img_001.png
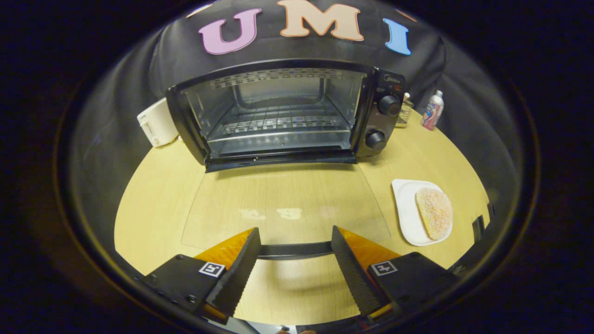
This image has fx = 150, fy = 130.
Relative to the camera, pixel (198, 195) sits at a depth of 22.0 centimeters.
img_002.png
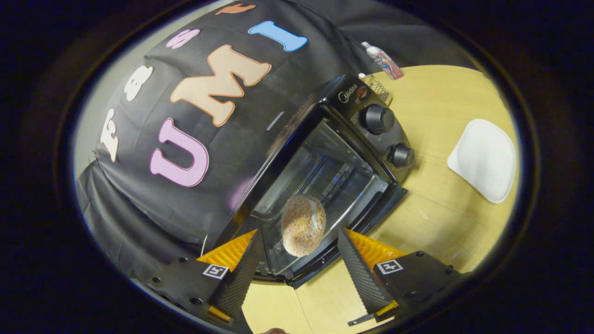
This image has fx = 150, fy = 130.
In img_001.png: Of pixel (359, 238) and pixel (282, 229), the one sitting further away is pixel (282, 229).
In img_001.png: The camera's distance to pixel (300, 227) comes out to 19.5 centimeters.
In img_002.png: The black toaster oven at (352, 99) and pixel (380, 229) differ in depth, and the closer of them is the black toaster oven at (352, 99).
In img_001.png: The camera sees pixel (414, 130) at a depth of 40.1 centimeters.
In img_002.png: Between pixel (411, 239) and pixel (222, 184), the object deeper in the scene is pixel (222, 184).
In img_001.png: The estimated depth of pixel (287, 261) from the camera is 16.1 centimeters.
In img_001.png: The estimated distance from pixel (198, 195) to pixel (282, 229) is 16.3 centimeters.
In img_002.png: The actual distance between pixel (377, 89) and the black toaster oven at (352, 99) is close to 33.2 centimeters.
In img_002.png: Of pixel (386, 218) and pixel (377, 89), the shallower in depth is pixel (386, 218).
